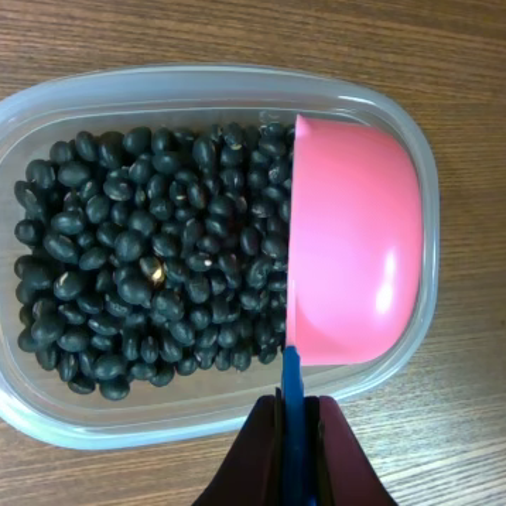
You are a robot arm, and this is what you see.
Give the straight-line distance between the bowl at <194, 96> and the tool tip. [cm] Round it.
About 10 centimetres from the bowl at <194, 96>.
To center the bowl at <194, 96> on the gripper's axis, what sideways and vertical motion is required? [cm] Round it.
Go 3 centimetres to the left and 6 centimetres up.
